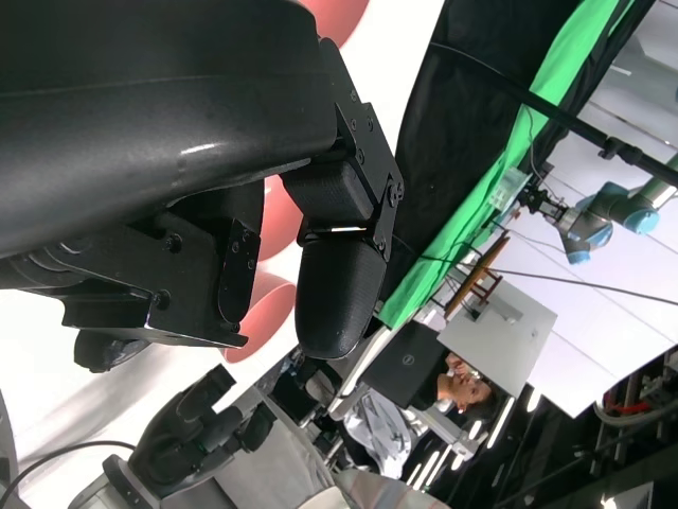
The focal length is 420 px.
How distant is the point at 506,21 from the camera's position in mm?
772

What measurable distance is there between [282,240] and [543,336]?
147.8 centimetres

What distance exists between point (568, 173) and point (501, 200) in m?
0.903

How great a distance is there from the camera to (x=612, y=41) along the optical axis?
101.0cm

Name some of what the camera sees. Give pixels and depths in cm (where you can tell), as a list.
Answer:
- bowls (277, 218): 39.6 cm
- person (461, 382)

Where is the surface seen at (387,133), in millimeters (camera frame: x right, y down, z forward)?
(61, -175, 607)

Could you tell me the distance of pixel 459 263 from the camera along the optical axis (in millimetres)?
1345

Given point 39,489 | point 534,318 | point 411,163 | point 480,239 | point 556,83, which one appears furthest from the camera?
point 534,318

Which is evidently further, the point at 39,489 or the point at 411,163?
the point at 411,163

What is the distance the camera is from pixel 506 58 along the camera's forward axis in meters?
0.806

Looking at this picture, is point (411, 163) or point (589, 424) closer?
point (411, 163)

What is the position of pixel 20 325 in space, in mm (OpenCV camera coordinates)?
(-225, 49, 289)

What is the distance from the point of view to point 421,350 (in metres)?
1.695

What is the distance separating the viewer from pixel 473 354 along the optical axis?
1496 millimetres

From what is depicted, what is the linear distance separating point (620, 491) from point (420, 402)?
223.2 centimetres

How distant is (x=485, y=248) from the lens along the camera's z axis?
57.20 inches

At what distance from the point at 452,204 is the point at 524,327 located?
0.841 metres

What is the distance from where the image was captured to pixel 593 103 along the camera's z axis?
164.1 centimetres
